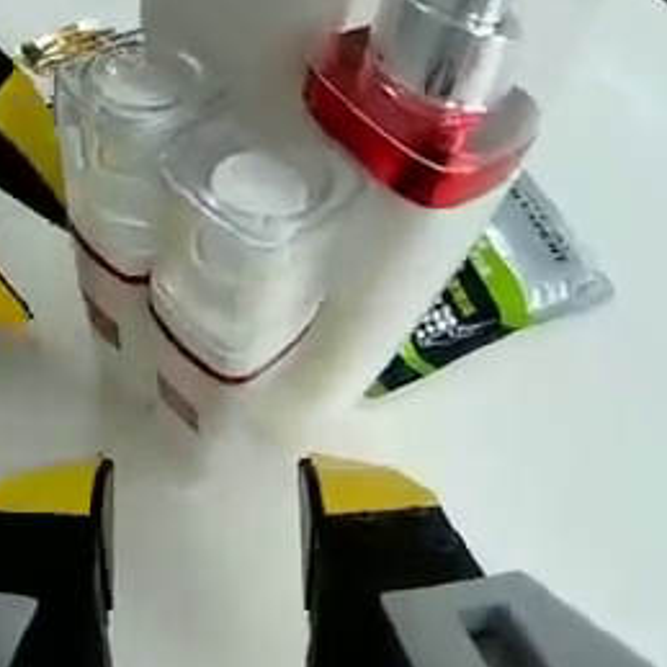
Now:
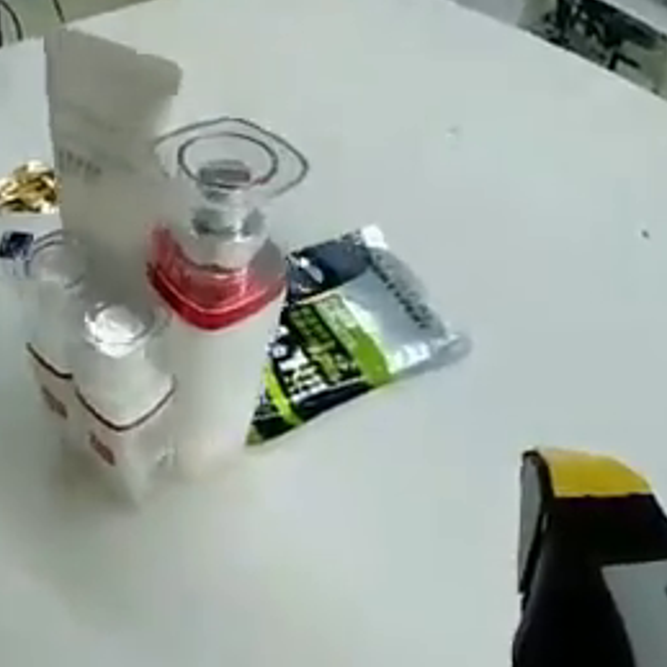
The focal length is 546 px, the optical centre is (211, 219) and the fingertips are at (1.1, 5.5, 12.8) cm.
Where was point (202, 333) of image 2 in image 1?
[413, 212]
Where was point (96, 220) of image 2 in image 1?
[212, 19]
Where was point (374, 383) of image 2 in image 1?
[510, 325]
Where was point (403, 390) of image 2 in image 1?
[536, 338]
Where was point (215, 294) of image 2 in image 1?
[448, 139]
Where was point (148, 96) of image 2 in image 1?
out of view
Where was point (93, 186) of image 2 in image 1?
out of view
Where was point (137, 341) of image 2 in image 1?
[296, 222]
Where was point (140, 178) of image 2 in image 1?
out of view
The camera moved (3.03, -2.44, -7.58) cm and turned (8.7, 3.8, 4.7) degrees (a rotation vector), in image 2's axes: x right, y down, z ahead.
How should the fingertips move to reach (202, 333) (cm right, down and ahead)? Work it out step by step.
In image 1: (413, 212)
Lens distortion: small
With the camera's turn undone = (413, 212) rotated by (-8.7, -3.8, -4.7) degrees = (376, 280)
Shift in x = 376 - 202 = 174 px
Pixels from centre = 376 - 211 = 165 px
Depth = (focal length · move right - pixels from centre · move ahead) / shift = (546 · 3.03 - 165 · (-7.58)) / 174 = (1654.38 - (-1250.7)) / 174 = 2905.08 / 174 = 16.7 cm
Right of the camera = (x - centre x) · depth / focal length = (202 - 211) · 16.7 / 546 = -0.3 cm
Down from the camera = (y - centre y) · depth / focal length = (333 - 219) · 16.7 / 546 = 3.5 cm
Offset = (right, down, depth) - fingertips = (-0.3, 3.5, 16.7) - (1.1, 5.5, 12.8) = (-1.4, -2.0, 3.9) cm
Would closing now pinch that exact spot? no
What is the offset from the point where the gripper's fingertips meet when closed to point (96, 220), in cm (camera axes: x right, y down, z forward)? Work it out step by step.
In image 1: (212, 19)
Lens distortion: small
With the camera's turn undone = (212, 19) rotated by (-8.7, -3.8, -4.7) degrees = (164, 110)
Shift in y = 110 - 220 = -110 px
Pixels from centre = 110 - 219 = -109 px
Depth = (focal length · move down - pixels from centre · move ahead) / shift = (546 · (-2.44) - (-109) · (-7.58)) / (-110) = (-1332.24 - 826.22) / (-110) = -2158.46 / (-110) = 19.6 cm
Right of the camera = (x - centre x) · depth / focal length = (96 - 211) · 19.6 / 546 = -4.1 cm
Down from the camera = (y - centre y) · depth / focal length = (220 - 219) · 19.6 / 546 = 0.0 cm
Offset = (right, down, depth) - fingertips = (-4.1, 0.0, 19.6) - (1.1, 5.5, 12.8) = (-5.2, -5.5, 6.8) cm
Would closing now pinch that exact spot? no
